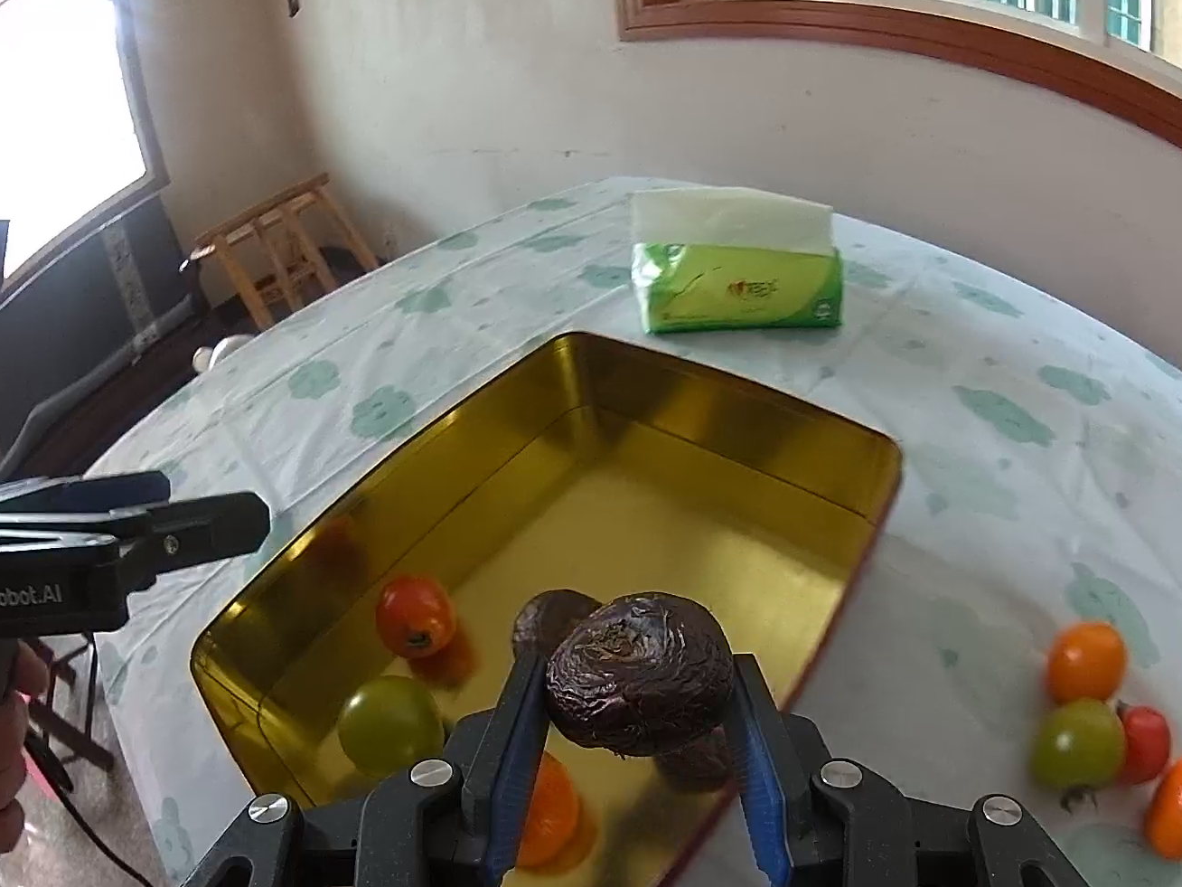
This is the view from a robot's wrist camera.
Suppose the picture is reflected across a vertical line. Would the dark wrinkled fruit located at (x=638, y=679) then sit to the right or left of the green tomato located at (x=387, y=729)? Left
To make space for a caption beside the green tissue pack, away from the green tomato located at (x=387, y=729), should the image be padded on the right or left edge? Right
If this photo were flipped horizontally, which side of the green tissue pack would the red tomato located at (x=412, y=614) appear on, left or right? Right
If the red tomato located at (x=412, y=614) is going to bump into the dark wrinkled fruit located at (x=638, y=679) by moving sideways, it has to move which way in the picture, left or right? Right
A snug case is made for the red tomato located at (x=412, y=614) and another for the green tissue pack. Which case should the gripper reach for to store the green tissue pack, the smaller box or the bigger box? The bigger box
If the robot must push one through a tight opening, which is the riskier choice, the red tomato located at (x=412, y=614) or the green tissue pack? The green tissue pack
